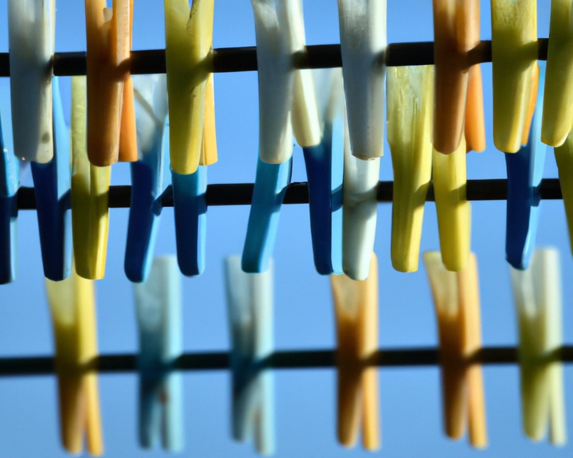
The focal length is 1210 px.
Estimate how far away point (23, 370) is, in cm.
51.0
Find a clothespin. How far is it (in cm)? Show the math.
Position in the image: (525, 189)
Opposite edges: (515, 267), (542, 64)
Size in pixels = √((542 - 515)² + (267 - 64)²) = 205 px
Real size ≈ 6.9 cm
Depth = focal length × real size / size in pixels = 1210 × 6.9 / 205 = 40.7 cm
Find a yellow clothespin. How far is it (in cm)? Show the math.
Position in the image: (87, 193)
Opposite edges: (77, 76), (94, 279)
Size in pixels = √((94 - 77)² + (279 - 76)²) = 204 px
Real size ≈ 7.2 cm
Depth = focal length × real size / size in pixels = 1210 × 7.2 / 204 = 42.7 cm
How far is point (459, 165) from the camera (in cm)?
41.0
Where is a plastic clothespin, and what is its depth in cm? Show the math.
Position in the image: (410, 156)
Opposite edges: (407, 271), (412, 67)
Size in pixels = √((412 - 407)² + (271 - 67)²) = 204 px
Real size ≈ 6.9 cm
Depth = focal length × real size / size in pixels = 1210 × 6.9 / 204 = 40.9 cm
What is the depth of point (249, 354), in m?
0.496
